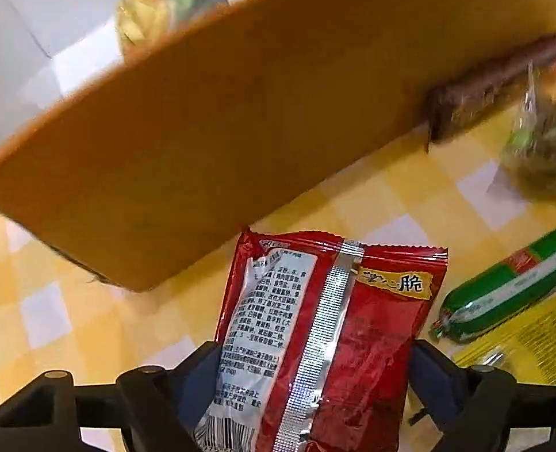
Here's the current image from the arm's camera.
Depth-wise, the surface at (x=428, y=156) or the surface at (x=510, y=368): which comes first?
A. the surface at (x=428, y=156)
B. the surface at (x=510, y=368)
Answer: B
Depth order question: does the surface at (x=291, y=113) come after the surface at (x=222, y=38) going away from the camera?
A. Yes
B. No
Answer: A
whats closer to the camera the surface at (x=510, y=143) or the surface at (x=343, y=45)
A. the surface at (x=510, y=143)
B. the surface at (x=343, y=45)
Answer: B
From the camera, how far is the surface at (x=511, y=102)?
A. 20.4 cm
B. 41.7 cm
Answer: A
